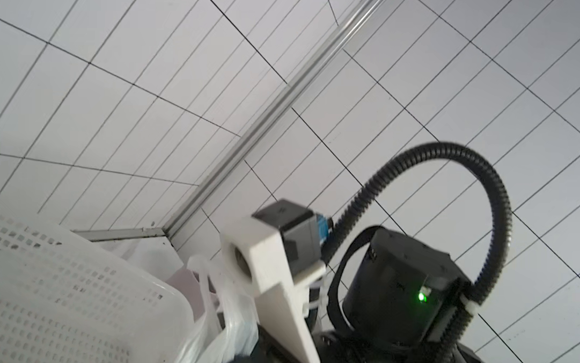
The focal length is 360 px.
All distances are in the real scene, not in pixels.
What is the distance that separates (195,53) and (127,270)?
337 millimetres

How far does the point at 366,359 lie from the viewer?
238 mm

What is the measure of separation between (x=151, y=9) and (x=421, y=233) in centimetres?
62.1

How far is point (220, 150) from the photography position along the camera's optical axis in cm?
85.0

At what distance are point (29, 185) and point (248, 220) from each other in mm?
495

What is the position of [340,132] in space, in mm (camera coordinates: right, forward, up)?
(112, 832, 100)

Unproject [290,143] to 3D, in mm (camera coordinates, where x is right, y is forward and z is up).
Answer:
(0, 865, 83)

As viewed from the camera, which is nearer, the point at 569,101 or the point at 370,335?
the point at 370,335

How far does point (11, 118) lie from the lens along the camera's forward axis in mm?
423

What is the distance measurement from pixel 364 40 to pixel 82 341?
0.774 meters

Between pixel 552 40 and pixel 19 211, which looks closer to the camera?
pixel 19 211

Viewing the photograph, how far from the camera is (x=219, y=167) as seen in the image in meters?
0.893

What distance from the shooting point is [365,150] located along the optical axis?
32.00 inches

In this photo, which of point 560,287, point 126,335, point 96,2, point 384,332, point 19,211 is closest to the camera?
point 384,332

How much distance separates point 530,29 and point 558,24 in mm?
43

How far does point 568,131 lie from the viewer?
2.330 feet

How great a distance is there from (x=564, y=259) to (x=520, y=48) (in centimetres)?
37.7

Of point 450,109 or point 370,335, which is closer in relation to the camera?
point 370,335

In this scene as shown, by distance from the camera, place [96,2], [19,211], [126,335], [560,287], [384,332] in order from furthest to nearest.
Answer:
[560,287]
[126,335]
[19,211]
[96,2]
[384,332]

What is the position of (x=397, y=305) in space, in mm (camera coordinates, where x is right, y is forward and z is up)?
(67, 232, -74)

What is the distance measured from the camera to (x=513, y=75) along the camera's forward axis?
74.7cm

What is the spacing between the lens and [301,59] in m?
0.829

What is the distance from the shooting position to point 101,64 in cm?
46.5
